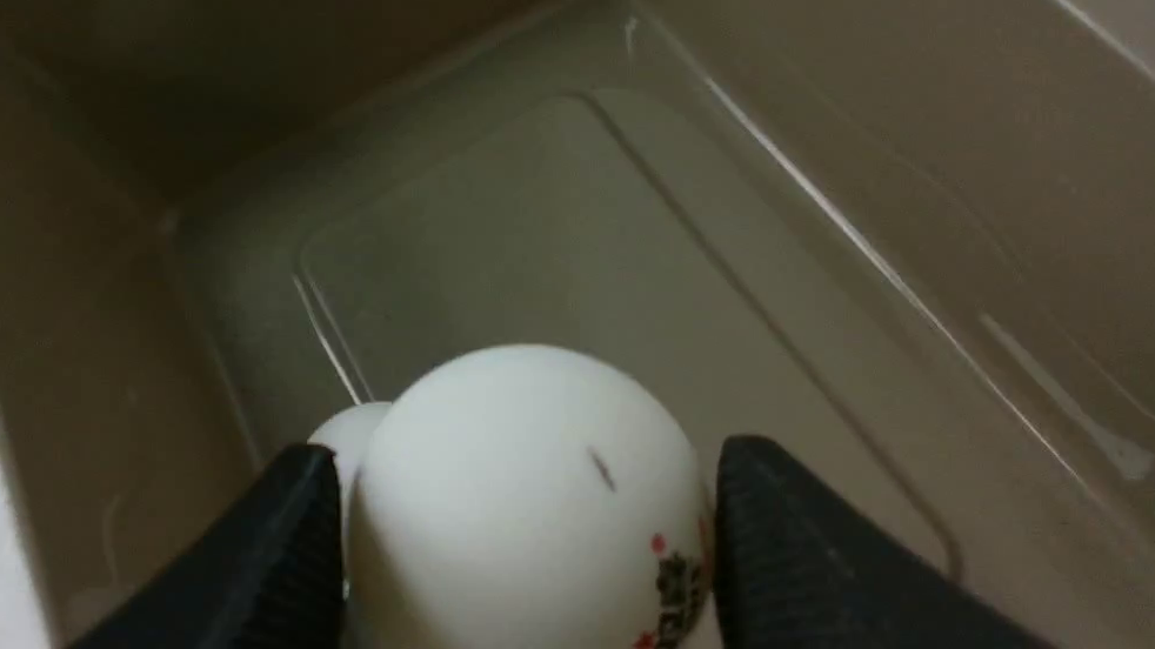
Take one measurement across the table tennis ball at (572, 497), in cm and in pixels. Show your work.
Real size ≈ 3.7 cm
Edges: (353, 497), (707, 497)
Size in the image = 707 - 353 = 354 px
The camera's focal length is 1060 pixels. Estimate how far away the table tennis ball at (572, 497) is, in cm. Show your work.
Distance = focal length × real size / size in the image = 1060 × 3.7 / 354 = 11.1 cm
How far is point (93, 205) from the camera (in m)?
0.286
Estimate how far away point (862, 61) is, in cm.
25.5
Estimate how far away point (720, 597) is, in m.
0.114
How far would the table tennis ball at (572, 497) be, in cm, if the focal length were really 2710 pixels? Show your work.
Distance = focal length × real size / size in the image = 2710 × 3.7 / 354 = 28.3 cm
